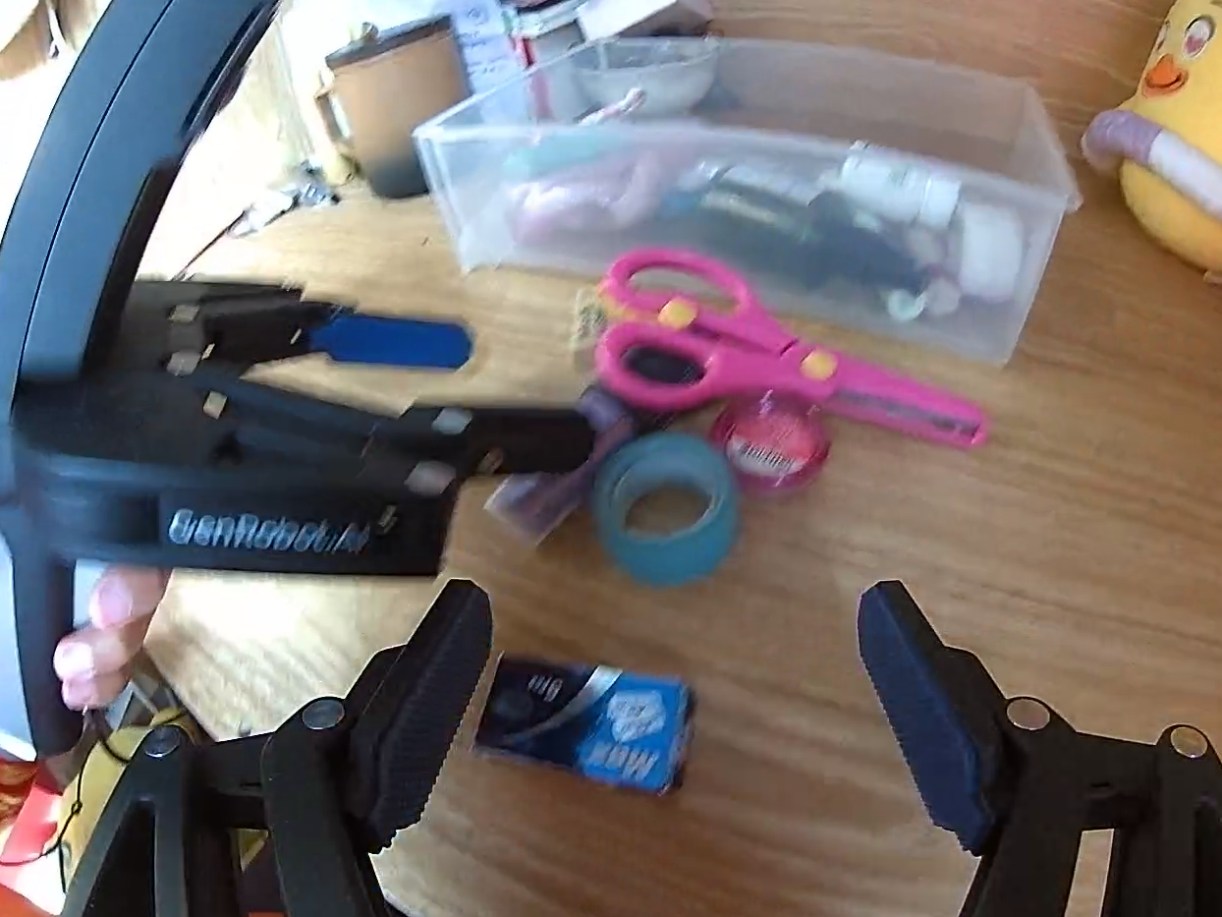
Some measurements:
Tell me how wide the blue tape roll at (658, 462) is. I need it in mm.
about 38 mm
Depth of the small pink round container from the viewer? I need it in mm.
about 176 mm
